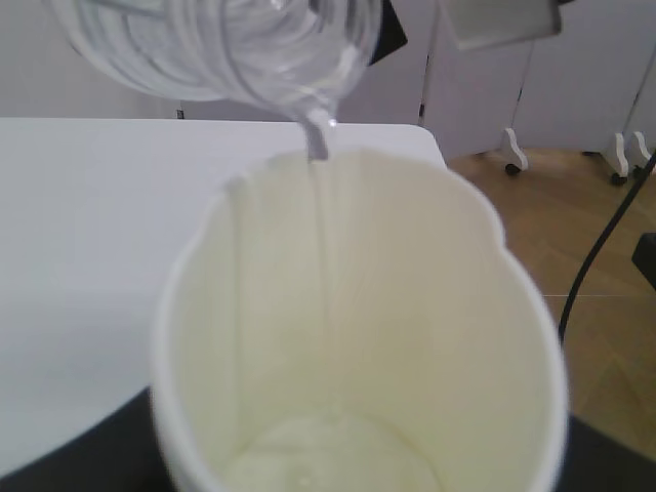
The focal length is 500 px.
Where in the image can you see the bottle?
(227, 52)

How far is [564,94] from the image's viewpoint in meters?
1.821

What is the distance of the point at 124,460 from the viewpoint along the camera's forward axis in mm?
68

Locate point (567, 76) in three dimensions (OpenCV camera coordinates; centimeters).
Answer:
(83.5, -53.4, 177.6)

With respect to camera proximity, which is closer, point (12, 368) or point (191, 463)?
point (191, 463)

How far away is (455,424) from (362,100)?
1631mm

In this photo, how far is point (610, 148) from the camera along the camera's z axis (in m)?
1.947

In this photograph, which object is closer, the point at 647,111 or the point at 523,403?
the point at 523,403

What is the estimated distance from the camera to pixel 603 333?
4.180 feet

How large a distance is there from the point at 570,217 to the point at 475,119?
1.545 ft

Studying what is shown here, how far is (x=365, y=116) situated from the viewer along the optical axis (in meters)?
1.694

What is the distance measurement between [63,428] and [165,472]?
0.222 meters

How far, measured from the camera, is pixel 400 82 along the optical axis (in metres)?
1.631

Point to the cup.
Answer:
(410, 309)

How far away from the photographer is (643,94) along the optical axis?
1.831 meters

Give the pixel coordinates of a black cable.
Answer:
[598,246]

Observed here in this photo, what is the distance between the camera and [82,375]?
0.276 metres

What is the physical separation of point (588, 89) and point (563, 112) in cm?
10.9

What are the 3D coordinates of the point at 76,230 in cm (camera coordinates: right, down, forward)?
(-18.9, 0.1, 38.2)

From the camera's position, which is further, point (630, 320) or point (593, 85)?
point (593, 85)
